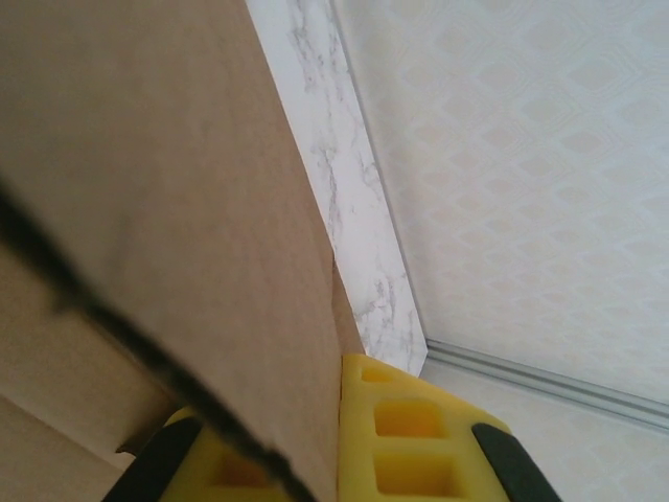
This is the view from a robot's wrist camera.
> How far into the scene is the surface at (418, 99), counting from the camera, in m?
It's 0.40 m away.
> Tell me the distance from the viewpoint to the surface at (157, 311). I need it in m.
The depth is 0.05 m.
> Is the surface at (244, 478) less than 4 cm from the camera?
No.
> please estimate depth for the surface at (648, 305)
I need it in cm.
The camera is 47 cm from the surface at (648, 305).
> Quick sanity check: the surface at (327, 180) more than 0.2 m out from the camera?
Yes.
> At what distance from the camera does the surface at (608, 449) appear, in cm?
Estimated at 64 cm.
